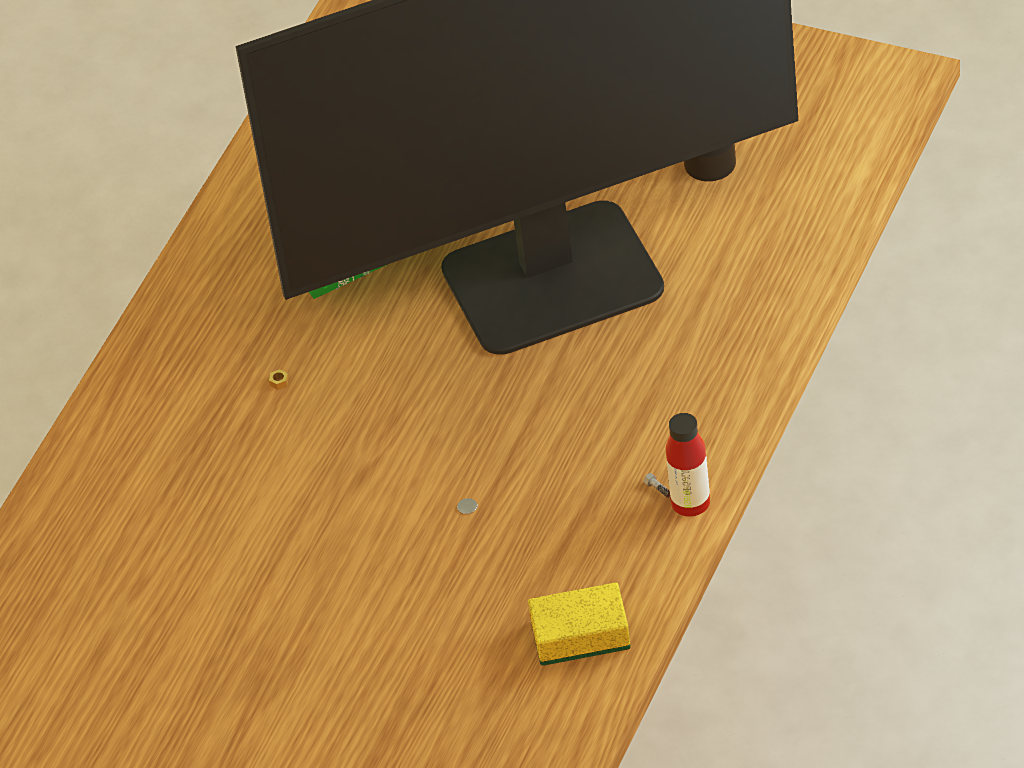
Prompt: How far back from the lens is the bolt at pixel (656, 484) (centimetres)? A rough figure will do. Leave out the unit.
Response: 489

Prompt: Estimate the camera's range to the bottle at pixel (687, 466). (in centimetres) A rough figure will do. Leave out the unit.
Response: 481

Prompt: camera to the nut at pixel (278, 375) distance pls
(in centimetres) A rough figure will do. Leave out the unit.
Response: 506

Prompt: Tell me if the sponge at pixel (579, 624) is nearer to the camera than 740 centimetres.
Response: Yes

Prompt: What's the range from the camera to the spot at (753, 58) (centimetres)? A rough figure will do. Leave out the unit.
Response: 499

Prompt: Check whether the distance from the camera to the spot at (636, 630) is below 300 centimetres.
Response: No

Prompt: What is the direct line distance between the nut at pixel (278, 375) and the sponge at pixel (579, 624) (centimetres)? A rough figure will do. Leave out the unit.
Response: 53

